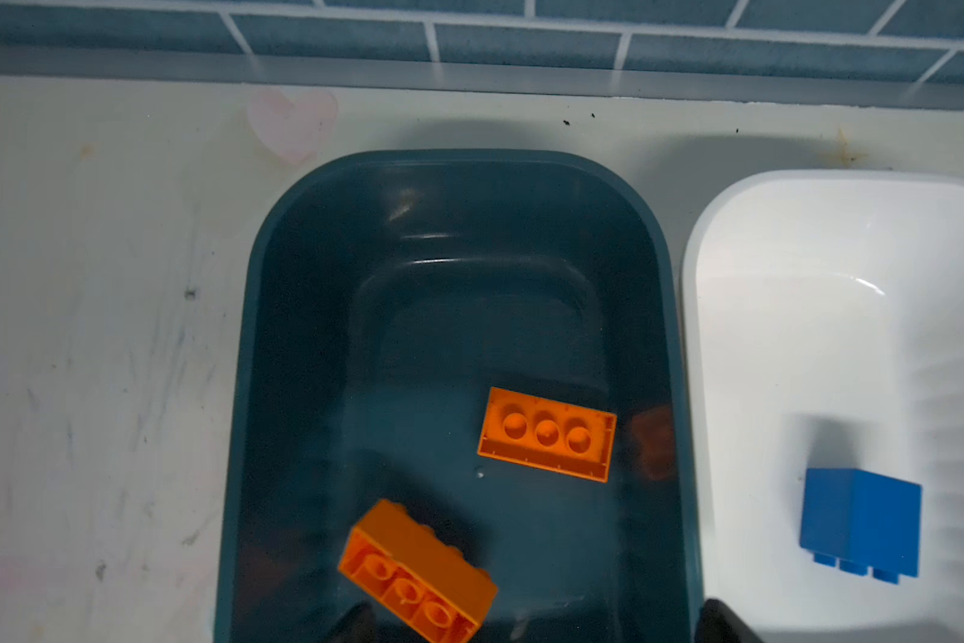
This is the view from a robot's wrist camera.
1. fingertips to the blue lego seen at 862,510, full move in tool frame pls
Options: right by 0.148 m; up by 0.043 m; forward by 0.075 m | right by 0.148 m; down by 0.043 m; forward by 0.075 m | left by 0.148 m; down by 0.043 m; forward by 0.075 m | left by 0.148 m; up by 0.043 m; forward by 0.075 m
right by 0.148 m; down by 0.043 m; forward by 0.075 m
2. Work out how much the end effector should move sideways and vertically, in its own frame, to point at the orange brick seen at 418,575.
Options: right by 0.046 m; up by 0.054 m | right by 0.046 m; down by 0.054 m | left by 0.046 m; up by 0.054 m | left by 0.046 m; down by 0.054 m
left by 0.046 m; down by 0.054 m
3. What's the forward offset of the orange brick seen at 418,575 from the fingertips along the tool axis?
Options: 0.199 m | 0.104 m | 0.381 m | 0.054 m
0.054 m
